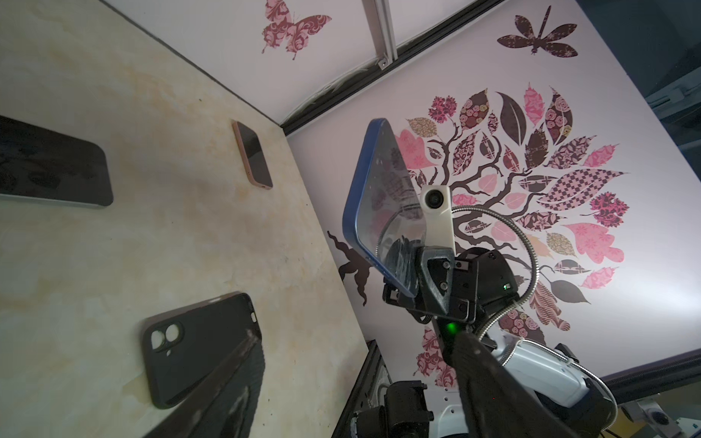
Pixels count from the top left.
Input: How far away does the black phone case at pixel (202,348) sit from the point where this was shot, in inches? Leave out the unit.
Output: 11.8
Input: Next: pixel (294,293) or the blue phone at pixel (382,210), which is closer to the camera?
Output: blue phone at pixel (382,210)
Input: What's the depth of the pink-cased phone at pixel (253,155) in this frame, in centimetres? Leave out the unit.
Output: 56.4
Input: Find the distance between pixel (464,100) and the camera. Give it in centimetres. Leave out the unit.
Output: 75.8
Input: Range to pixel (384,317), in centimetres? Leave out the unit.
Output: 80.1
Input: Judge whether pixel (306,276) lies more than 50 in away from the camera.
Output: No.
